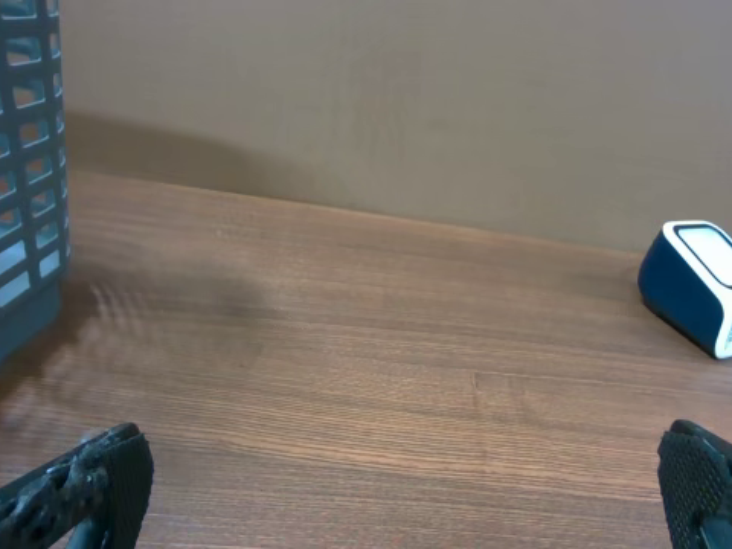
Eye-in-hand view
Input: Guess how far the surface at 284,279 is from the lens. Use inches.
Output: 18.5 inches
Input: what is distance between the surface at 532,156 and the surface at 284,279
Use inches.
Output: 13.0 inches
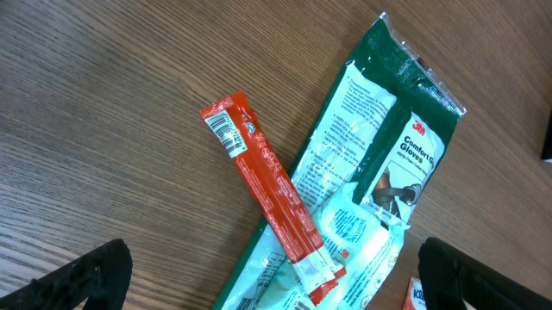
Input: Guess how far the surface at 475,269 is from the lens. Use inches.
Output: 2.8 inches
Input: what is distance between the surface at 475,269 and the surface at 517,151
Use inches.
Output: 13.6 inches
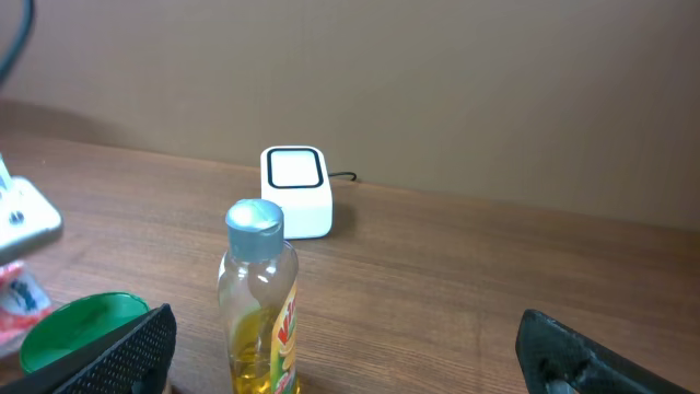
Input: Guess how far the surface at 316,48 is from the lens. Use inches.
Output: 22.3 inches
Input: what is distance between the surface at 471,101 and the surface at 685,142
Use inches.
Output: 12.2 inches
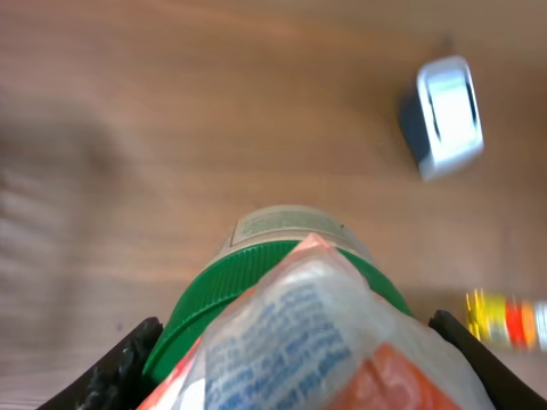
Input: Guess how far the surface at 136,172 is from the lens. Use inches.
Output: 18.0 inches
Input: what is distance between the surface at 35,363 and the surface at 23,161
Use inches.
Output: 8.8 inches
